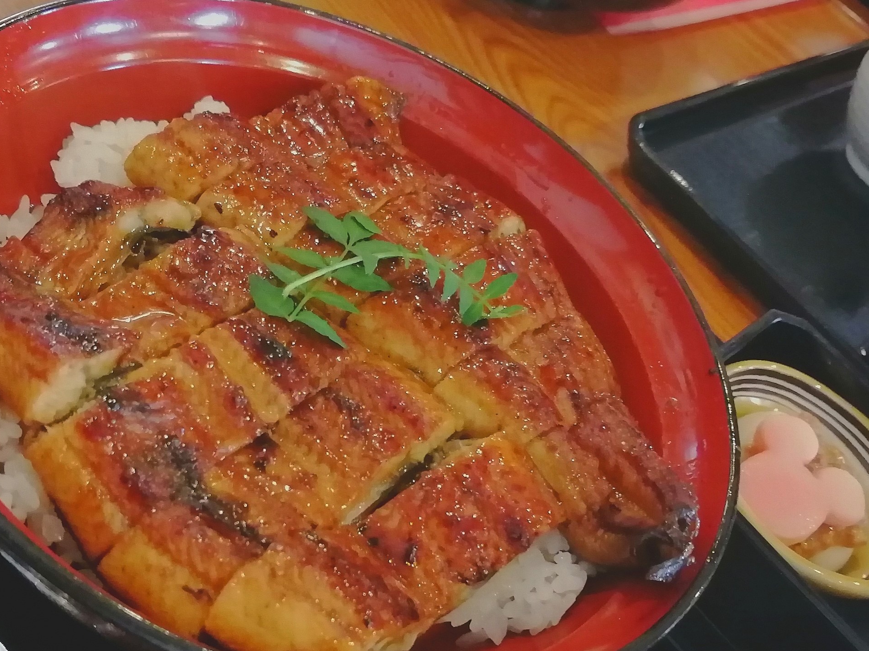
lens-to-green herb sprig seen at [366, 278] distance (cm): 23
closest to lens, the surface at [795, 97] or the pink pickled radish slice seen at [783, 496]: pink pickled radish slice seen at [783, 496]
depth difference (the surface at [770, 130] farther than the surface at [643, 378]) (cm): 11
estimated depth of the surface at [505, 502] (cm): 22
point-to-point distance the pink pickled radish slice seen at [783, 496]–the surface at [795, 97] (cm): 17
